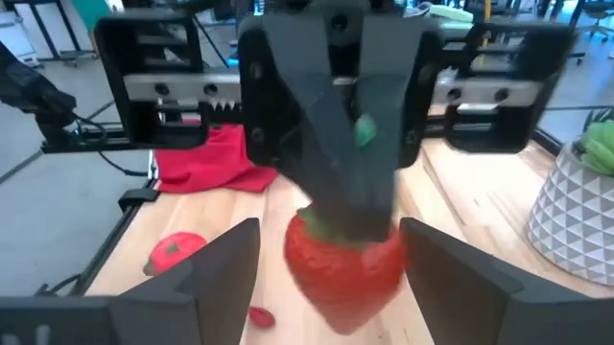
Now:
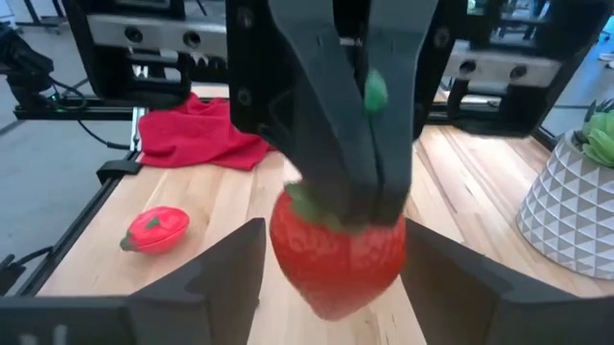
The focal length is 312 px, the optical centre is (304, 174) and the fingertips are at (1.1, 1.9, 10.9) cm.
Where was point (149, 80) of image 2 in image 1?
[174, 125]
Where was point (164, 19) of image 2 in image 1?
[186, 74]
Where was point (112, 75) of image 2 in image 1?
[141, 121]
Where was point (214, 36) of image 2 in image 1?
[229, 86]
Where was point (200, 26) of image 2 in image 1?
[218, 78]
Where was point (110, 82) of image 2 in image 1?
[140, 129]
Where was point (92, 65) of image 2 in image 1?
[127, 117]
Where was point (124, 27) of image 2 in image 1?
[154, 84]
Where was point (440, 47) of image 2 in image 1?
[423, 83]
